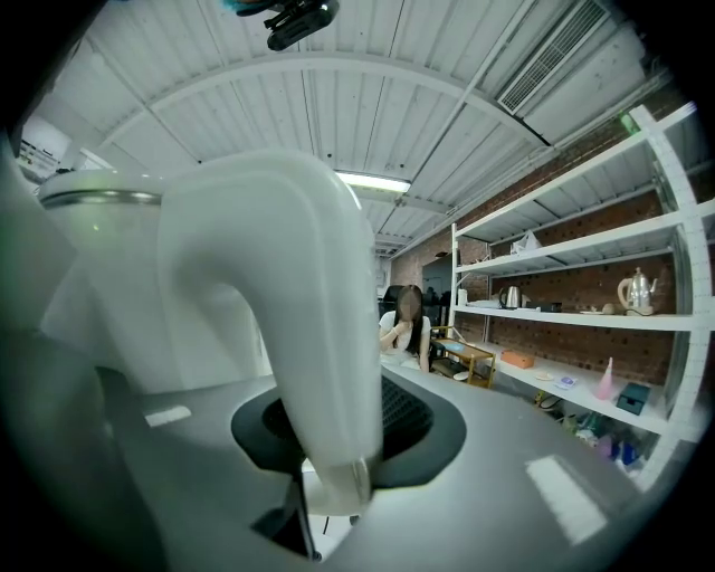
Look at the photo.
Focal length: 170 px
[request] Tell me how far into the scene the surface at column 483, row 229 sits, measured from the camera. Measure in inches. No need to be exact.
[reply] approx. 57 inches
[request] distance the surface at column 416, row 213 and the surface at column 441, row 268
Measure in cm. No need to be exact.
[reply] approx. 152 centimeters
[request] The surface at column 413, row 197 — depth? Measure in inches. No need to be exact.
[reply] approx. 105 inches
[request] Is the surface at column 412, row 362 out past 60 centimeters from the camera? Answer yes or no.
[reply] yes
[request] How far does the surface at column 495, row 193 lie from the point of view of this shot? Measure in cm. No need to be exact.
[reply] approx. 167 centimeters
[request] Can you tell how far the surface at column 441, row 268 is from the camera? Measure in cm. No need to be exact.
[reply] approx. 233 centimeters
